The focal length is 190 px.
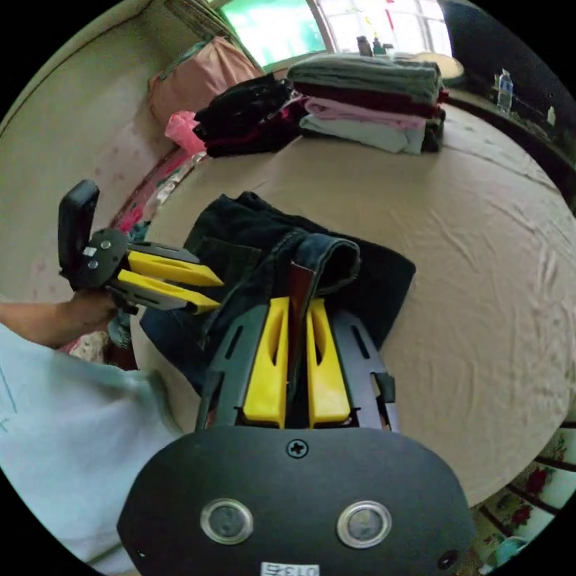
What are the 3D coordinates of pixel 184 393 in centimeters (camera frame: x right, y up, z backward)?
(-19.9, -19.5, -29.9)

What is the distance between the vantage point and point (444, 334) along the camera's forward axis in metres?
0.202

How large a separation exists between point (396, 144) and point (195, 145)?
1.139 metres

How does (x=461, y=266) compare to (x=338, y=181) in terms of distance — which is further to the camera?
(x=338, y=181)

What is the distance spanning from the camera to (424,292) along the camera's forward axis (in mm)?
236

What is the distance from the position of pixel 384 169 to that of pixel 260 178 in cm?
32.5

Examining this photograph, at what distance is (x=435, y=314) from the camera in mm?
218

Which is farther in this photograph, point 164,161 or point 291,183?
point 164,161

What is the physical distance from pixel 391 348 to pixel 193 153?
1.414 meters

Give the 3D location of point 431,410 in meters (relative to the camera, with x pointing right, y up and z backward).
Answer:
(0.182, -0.152, -0.169)

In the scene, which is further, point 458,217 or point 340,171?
point 340,171

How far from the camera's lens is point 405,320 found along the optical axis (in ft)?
0.759

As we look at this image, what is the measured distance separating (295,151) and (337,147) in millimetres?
132

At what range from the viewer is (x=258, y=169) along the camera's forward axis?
1.730 feet

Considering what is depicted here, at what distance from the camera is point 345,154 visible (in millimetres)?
424

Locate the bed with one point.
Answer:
(486, 254)

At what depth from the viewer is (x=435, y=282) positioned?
0.769 feet

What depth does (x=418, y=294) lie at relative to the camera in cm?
23.8
